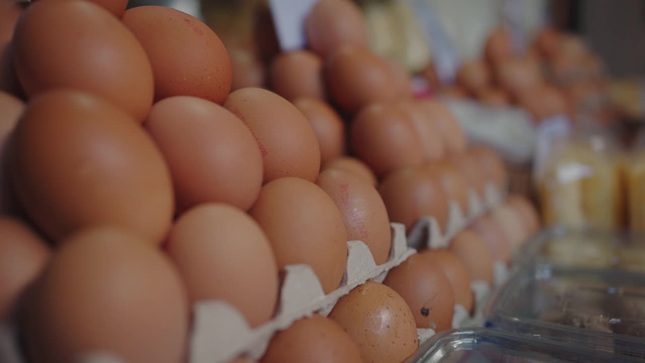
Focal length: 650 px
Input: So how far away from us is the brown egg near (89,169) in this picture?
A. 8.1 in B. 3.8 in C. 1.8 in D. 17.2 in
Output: A. 8.1 in
